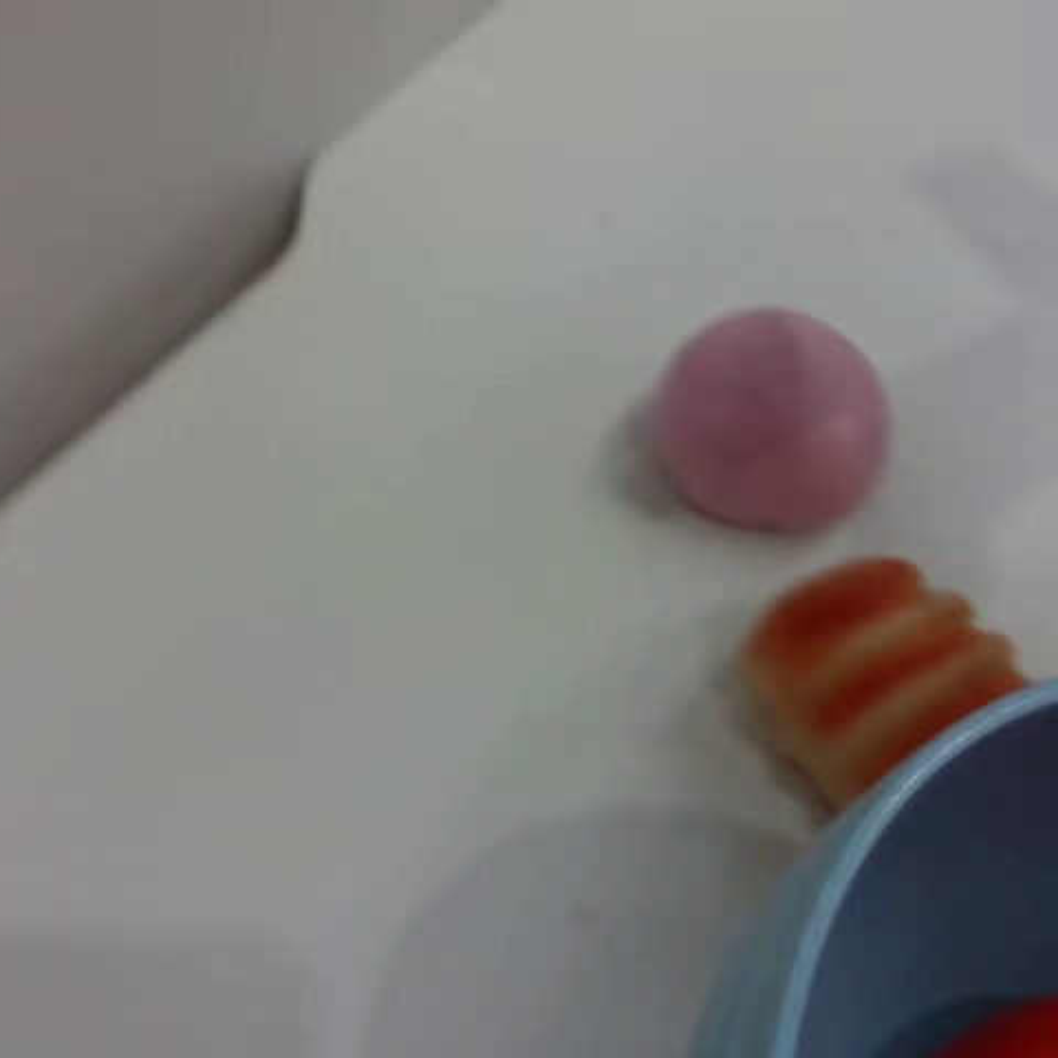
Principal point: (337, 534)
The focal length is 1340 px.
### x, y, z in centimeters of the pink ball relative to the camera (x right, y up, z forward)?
(11.9, 2.9, 37.1)

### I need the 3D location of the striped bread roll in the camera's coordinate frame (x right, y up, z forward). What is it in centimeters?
(12.6, -3.1, 32.5)

